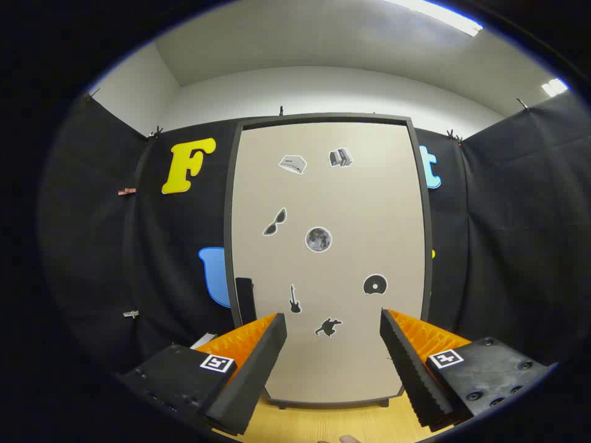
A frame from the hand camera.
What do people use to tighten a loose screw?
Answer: A screwdriver
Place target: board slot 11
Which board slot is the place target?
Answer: Slot 11
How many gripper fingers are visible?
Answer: Two
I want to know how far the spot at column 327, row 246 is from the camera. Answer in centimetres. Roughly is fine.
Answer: 34
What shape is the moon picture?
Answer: Round
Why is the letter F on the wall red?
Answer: The letter F is yellow, not red.
